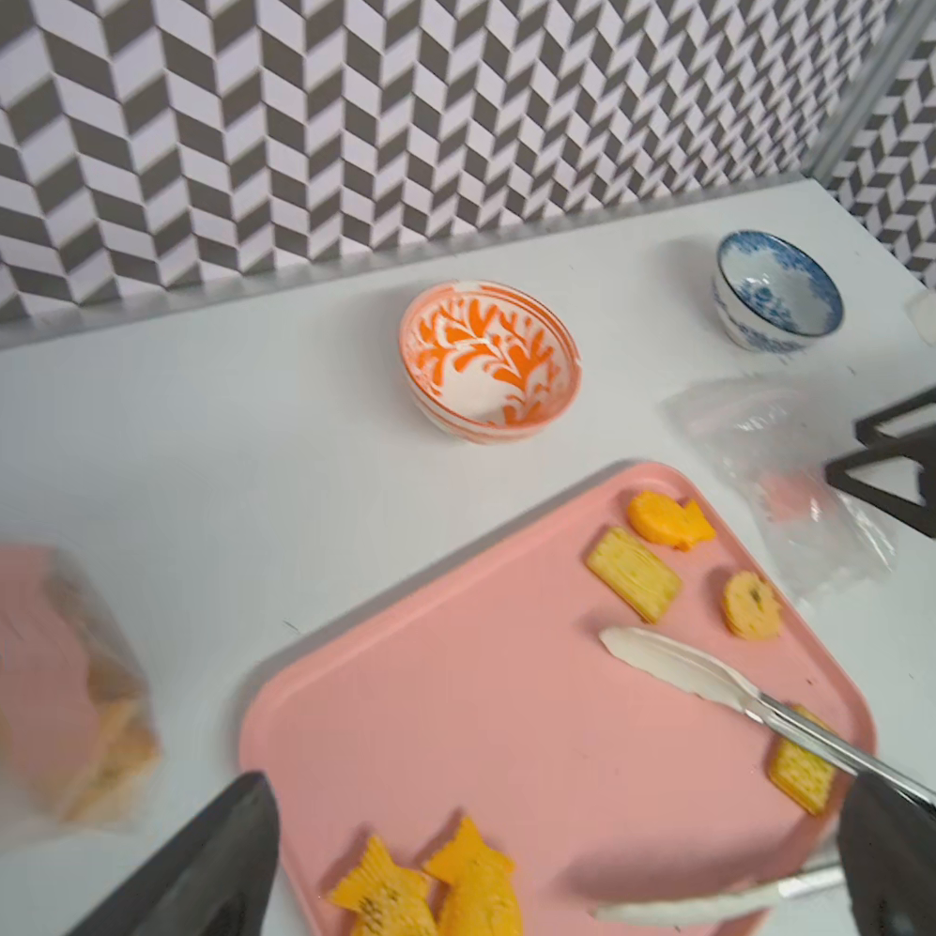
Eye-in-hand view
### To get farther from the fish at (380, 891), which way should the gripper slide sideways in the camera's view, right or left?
Right

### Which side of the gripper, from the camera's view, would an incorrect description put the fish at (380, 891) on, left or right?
Right

